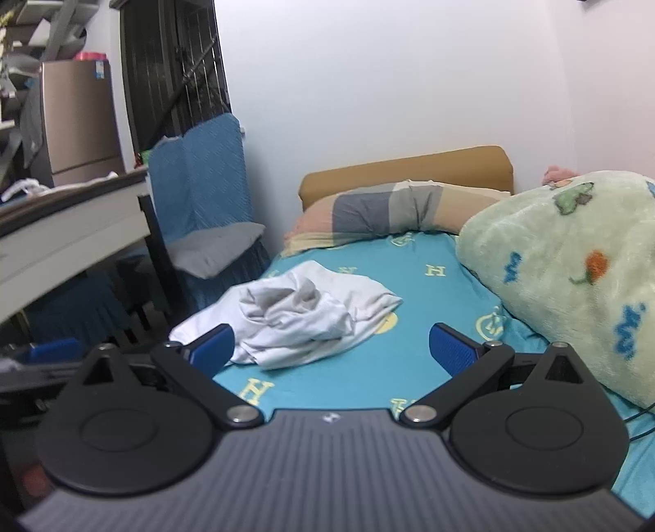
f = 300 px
What's the range from the camera to the spot at pixel 410,75?
A) 442.8 centimeters
B) 104.2 centimeters
C) 214.8 centimeters
D) 912.9 centimeters
B
What's the spatial distance between the spot at pixel 413,63 and the spot at pixel 366,388?
A) 117.8 centimeters
B) 61.6 centimeters
C) 225.3 centimeters
A
Any idea how far the spot at pixel 367,140 is from the spot at pixel 473,258?
A) 82.7 centimeters
B) 181.2 centimeters
A
How far does the spot at pixel 473,258 lie from the point of view of this shot?
A) 83.8 centimeters
B) 52.2 centimeters
C) 134.4 centimeters
B
Estimate the camera's range to the spot at pixel 366,388.
A) 8.3 centimeters
B) 17.2 centimeters
C) 35.7 centimeters
C
Is the spot at pixel 132,91 further away from the camera than the spot at pixel 367,140?
A) Yes
B) No
A
Let me know whether the spot at pixel 413,63 is farther from the camera than 200 centimeters.
A) Yes
B) No
B
